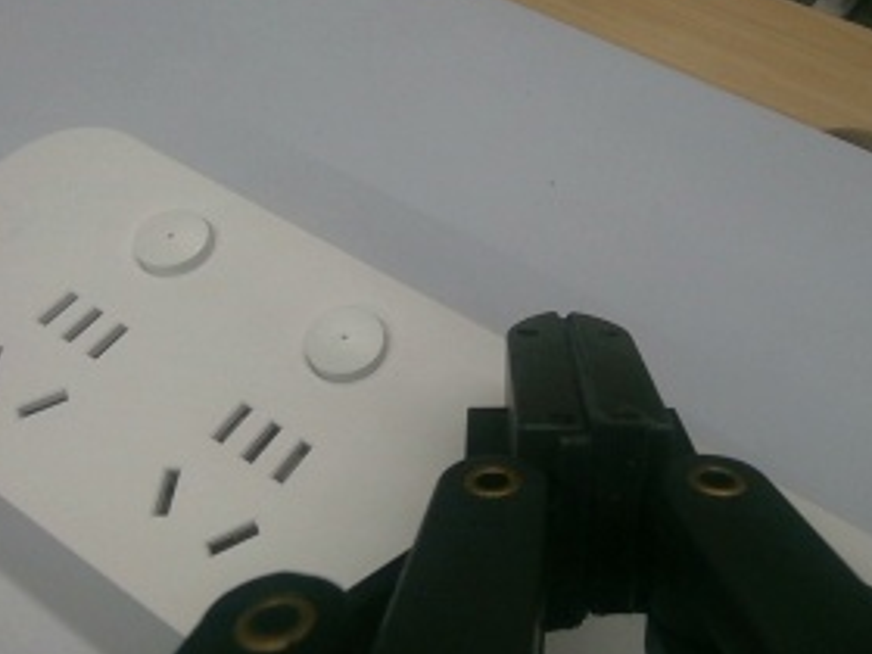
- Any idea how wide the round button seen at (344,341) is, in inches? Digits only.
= 0.6
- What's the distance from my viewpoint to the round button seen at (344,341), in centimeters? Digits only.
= 11.9
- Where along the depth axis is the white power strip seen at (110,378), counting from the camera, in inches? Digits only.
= 4.5
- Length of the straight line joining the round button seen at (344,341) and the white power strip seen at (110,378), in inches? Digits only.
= 1.6
